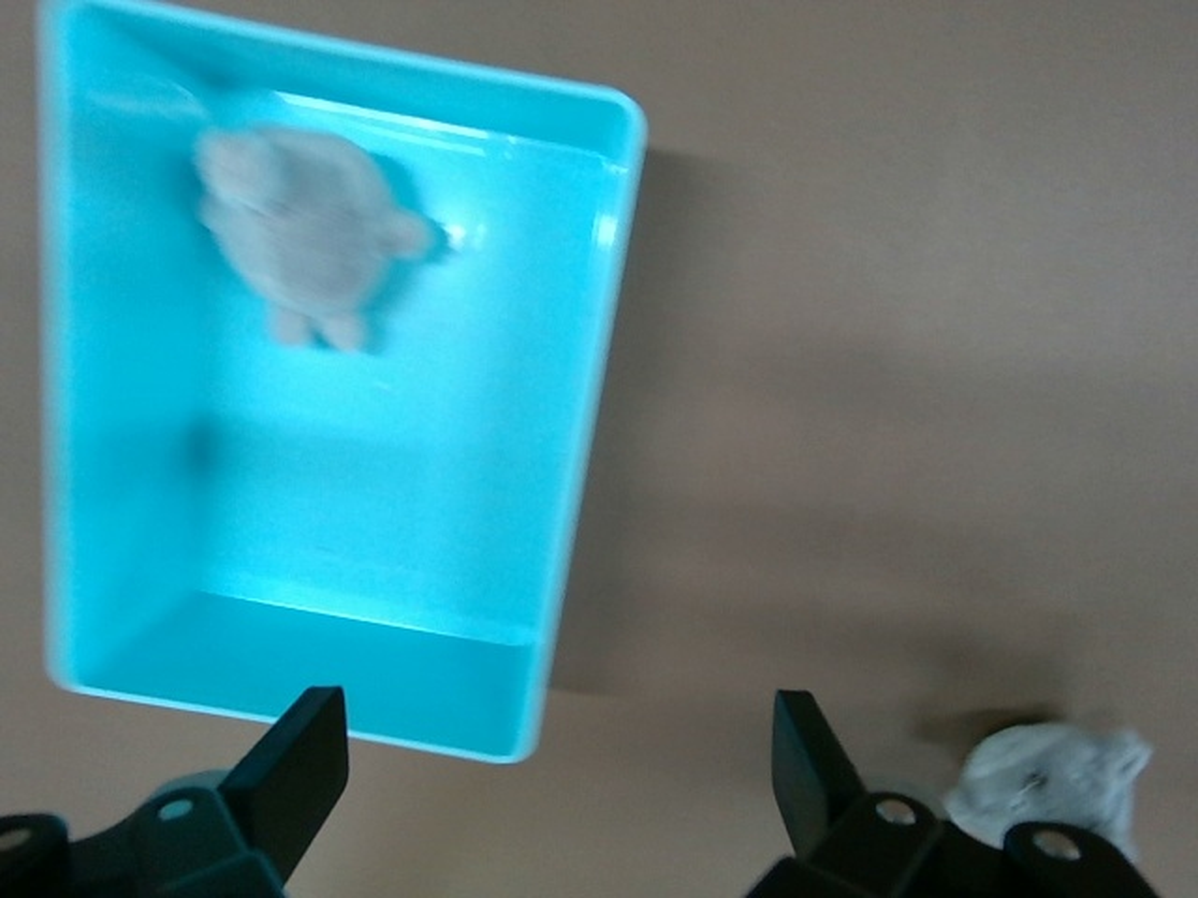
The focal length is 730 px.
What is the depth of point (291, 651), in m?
0.420
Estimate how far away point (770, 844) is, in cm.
50.5
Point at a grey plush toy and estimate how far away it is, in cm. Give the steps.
Position in the image: (302, 214)
Edges: (242, 276), (374, 162)
Span in the image = √((374 - 242)² + (276 - 162)²) = 174 px
Physical span ≈ 8.7 cm
Depth = focal length · physical span / span in the image = 730 · 8.7 / 174 = 36.5 cm
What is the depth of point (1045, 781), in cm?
44.5
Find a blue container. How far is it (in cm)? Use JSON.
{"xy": [276, 519], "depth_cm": 44.6}
